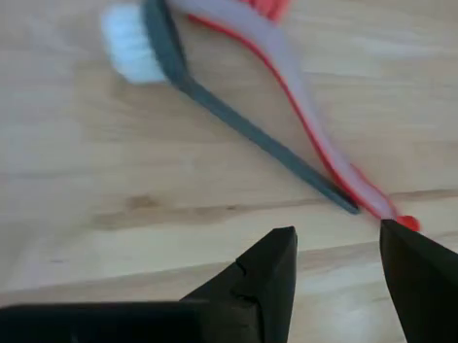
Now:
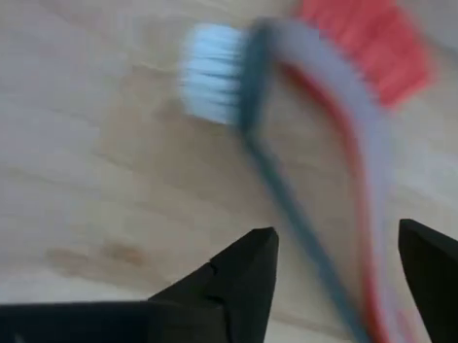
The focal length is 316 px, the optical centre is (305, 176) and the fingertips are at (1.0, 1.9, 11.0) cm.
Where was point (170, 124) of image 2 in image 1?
[126, 97]
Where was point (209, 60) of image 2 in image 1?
[125, 36]
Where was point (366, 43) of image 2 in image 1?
out of view
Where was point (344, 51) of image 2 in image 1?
out of view
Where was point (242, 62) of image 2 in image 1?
[149, 31]
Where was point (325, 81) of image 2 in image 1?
[215, 14]
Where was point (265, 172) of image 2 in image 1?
[214, 105]
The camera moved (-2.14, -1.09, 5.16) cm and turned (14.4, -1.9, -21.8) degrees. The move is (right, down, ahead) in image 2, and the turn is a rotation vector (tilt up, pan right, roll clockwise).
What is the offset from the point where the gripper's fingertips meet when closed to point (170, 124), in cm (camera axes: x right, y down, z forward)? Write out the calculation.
Match in image 1: (126, 97)
Lens distortion: small
With the camera's turn undone = (126, 97) rotated by (-14.4, 1.9, 21.8) degrees = (173, 123)
Disparity in x = 173 - 170 = 3 px, too small to triangulate
Depth ≈ 14.5 cm
Right of the camera = (x - centre x) · depth / focal length = (170 - 305) · 14.5 / 316 = -6.2 cm
Down from the camera = (y - centre y) · depth / focal length = (124 - 176) · 14.5 / 316 = -2.4 cm
From the fingertips = (right, down, depth) - fingertips = (-6.2, -2.4, 14.5) - (1.0, 1.9, 11.0) = (-7.2, -4.3, 3.5) cm
Between the fingers? no
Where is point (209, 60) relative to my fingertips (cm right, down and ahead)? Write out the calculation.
Match in image 1: (125, 36)
Lens distortion: small, but the point shifts too little to triangulate reliably
Depth ≈ 11.4 cm
Right of the camera = (x - centre x) · depth / focal length = (209 - 305) · 11.4 / 316 = -3.5 cm
Down from the camera = (y - centre y) · depth / focal length = (60 - 176) · 11.4 / 316 = -4.2 cm
From the fingertips = (right, down, depth) - fingertips = (-3.5, -4.2, 11.4) - (1.0, 1.9, 11.0) = (-4.5, -6.1, 0.4) cm
Between the fingers? no
